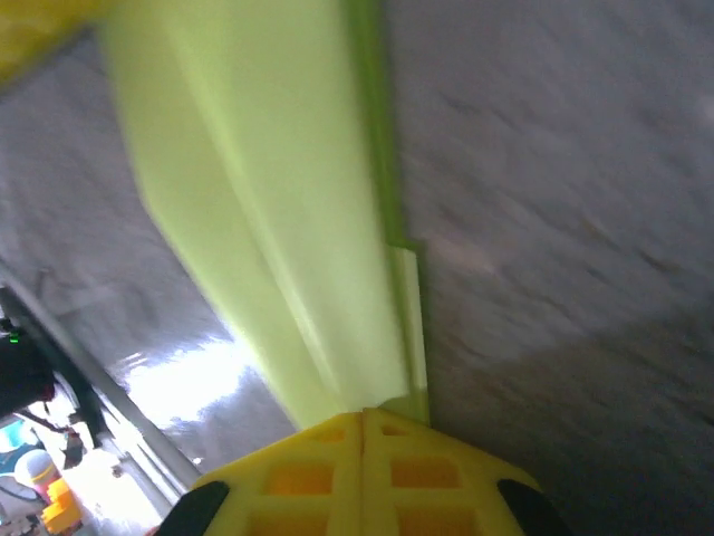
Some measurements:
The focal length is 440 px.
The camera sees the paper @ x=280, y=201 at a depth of 9 centimetres.
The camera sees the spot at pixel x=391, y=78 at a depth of 6 centimetres.
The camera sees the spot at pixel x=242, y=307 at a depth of 12 centimetres.
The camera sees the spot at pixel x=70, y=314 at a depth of 26 centimetres.
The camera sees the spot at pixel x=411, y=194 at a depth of 7 centimetres.
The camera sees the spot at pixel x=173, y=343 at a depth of 16 centimetres.
